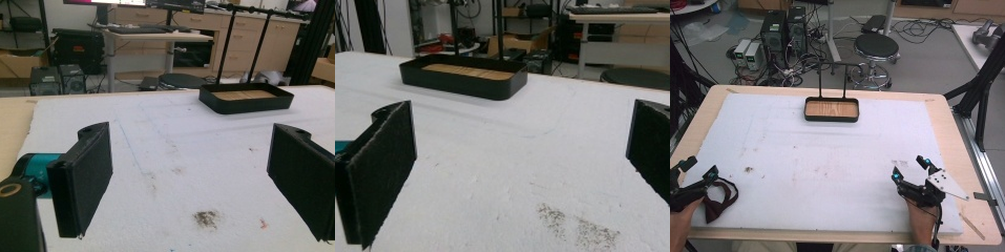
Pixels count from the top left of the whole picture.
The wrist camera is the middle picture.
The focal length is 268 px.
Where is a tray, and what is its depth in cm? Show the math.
Pixel: (460, 86)
Endpoints: (400, 70), (527, 82)
Size in pixels = sqrt((527 - 400)^2 + (82 - 70)^2) = 128 px
True size ≈ 20.3 cm
Depth = focal length * true size / size in pixels = 268 * 20.3 / 128 = 42.5 cm
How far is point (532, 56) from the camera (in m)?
1.818
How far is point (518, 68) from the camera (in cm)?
43.7
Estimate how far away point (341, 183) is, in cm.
6.1
